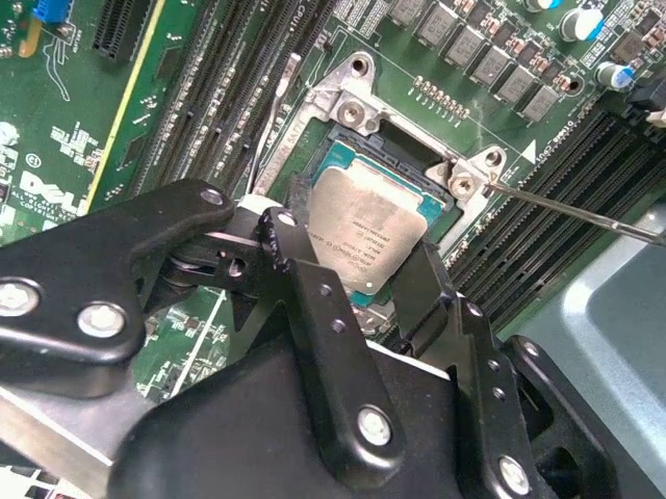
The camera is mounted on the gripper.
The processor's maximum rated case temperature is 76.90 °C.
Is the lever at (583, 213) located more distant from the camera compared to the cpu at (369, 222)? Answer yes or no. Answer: no
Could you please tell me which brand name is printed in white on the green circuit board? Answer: Dell
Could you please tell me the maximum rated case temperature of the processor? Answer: The processor's maximum rated case temperature is 76.90 °C.
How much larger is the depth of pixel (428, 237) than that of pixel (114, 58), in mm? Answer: 38 millimetres
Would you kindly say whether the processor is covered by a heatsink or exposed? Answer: The processor is exposed, with no heatsink on top of it.
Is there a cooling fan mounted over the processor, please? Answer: No, there isn't.
